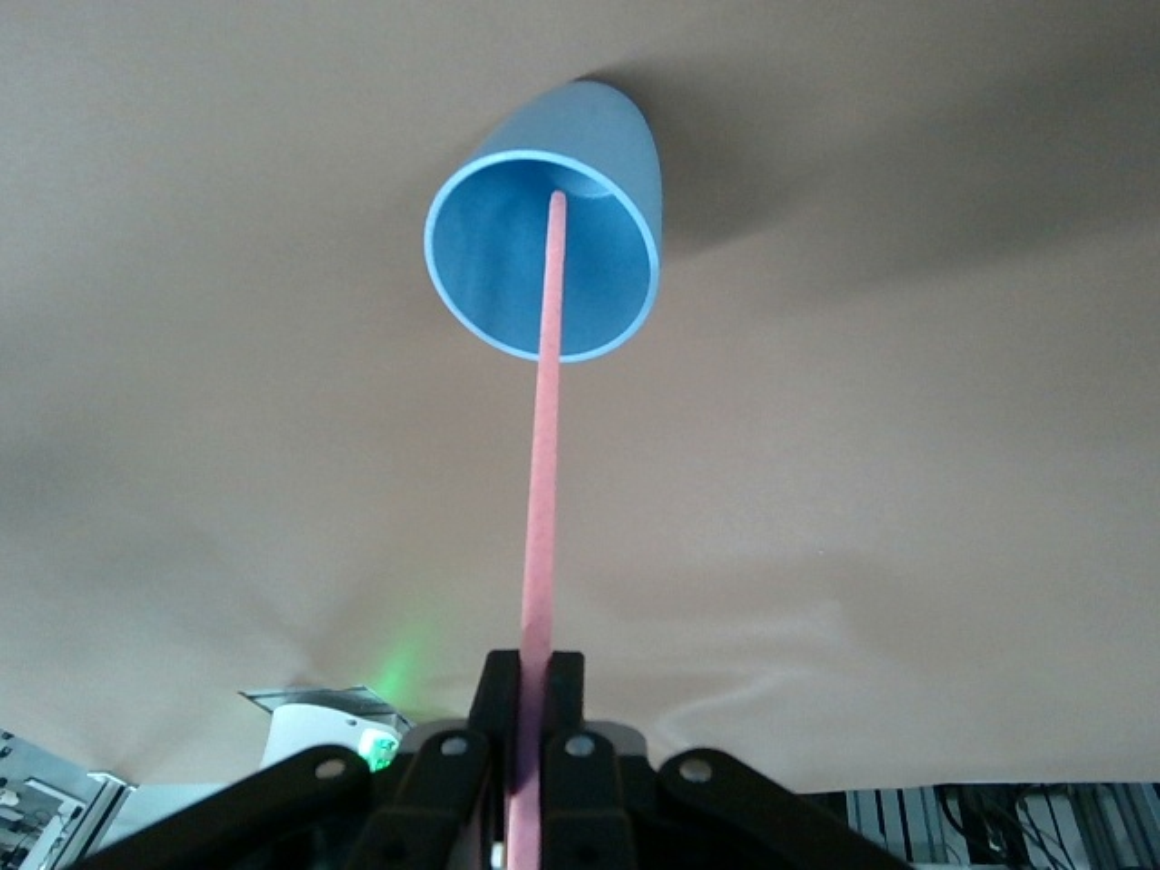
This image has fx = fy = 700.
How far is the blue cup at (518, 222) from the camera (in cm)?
22.1
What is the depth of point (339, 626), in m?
0.640
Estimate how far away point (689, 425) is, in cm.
40.3
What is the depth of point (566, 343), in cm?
25.4
